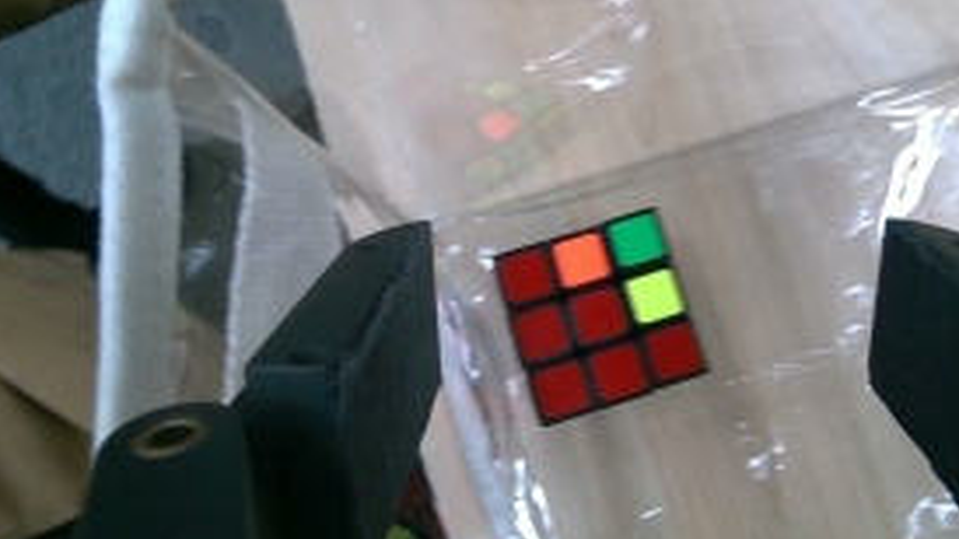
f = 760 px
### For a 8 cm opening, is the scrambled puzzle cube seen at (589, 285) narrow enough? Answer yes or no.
Yes.

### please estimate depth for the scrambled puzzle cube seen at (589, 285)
Roughly 24.3 cm from the viewpoint.

